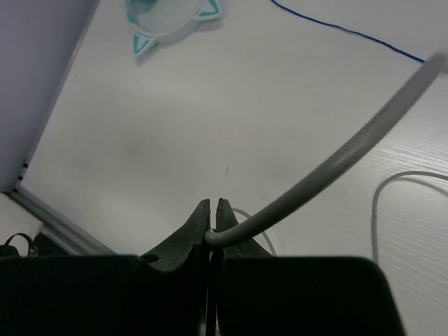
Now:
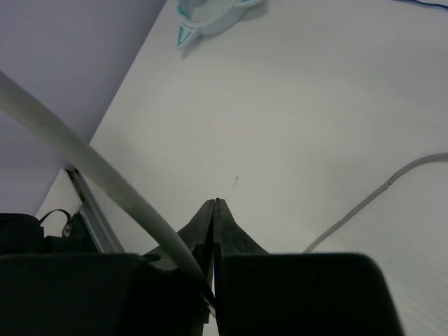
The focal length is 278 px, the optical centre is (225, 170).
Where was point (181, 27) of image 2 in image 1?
[136, 35]
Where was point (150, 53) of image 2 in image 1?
[92, 58]
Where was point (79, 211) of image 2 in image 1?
[40, 231]
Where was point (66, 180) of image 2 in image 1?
[8, 202]
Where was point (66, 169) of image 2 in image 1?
[3, 190]
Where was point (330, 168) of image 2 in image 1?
[305, 151]
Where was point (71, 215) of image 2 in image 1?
[32, 237]
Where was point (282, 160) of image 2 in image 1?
[266, 150]
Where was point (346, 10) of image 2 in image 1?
[293, 31]
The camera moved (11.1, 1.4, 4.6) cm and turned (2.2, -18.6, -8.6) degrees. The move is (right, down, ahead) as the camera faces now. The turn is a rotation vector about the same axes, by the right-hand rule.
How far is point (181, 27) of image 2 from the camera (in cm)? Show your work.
Same point in image 1: (136, 35)
Lens distortion: small
Without the rotation = (136, 35) rotated by (-2.2, 18.6, 8.6) degrees = (248, 48)
Parallax in x = 248 − 181 = 67 px
Pixels from centre = 248 − 225 = 23 px
Depth = (focal length × move right − pixels from centre × move ahead) ÷ parallax = (278 × 11.1 − 23 × 4.6) ÷ 67 = (3085.8 − 105.8) ÷ 67 = 2980 ÷ 67 = 44.5 cm
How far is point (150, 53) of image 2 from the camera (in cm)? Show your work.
Same point in image 1: (92, 58)
Lens distortion: small
Without the rotation = (92, 58) rotated by (-2.2, 18.6, 8.6) degrees = (207, 69)
Parallax in x = 207 − 150 = 57 px
Pixels from centre = 207 − 225 = -18 px
Depth = (focal length × move right − pixels from centre × move ahead) ÷ parallax = (278 × 11.1 − (-18) × 4.6) ÷ 57 = (3085.8 − (-82.8)) ÷ 57 = 3168.6 ÷ 57 = 55.6 cm
